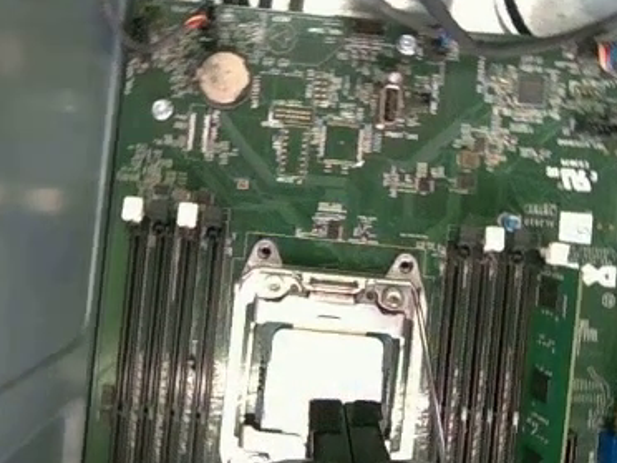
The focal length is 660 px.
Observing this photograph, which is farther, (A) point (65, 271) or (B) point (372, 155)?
(B) point (372, 155)

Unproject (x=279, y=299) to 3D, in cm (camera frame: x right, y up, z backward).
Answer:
(-1.1, -2.6, -25.6)

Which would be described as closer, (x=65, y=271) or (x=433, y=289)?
(x=65, y=271)

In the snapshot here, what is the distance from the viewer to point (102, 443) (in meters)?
0.264

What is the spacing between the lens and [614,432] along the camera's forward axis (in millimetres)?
262

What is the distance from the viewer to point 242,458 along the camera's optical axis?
0.261m

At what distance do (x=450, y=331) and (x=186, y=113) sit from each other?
134 millimetres

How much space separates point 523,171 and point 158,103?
14.7cm

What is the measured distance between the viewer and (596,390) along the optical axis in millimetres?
266

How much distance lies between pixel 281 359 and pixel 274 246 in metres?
0.043

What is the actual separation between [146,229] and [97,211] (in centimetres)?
2.0

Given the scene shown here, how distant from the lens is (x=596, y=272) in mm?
264

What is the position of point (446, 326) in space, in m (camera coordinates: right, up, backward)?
(0.054, -0.036, -0.260)

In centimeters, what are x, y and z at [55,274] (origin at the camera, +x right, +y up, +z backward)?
(-8.3, -1.4, -21.7)

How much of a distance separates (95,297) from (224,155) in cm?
7.4

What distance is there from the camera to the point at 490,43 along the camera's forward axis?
0.247 m

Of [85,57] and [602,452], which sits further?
[602,452]

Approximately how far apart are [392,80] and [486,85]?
4.1cm

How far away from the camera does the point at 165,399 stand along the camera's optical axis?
26.3 centimetres

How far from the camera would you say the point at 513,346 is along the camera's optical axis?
262 mm

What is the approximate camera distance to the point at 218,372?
0.263 m
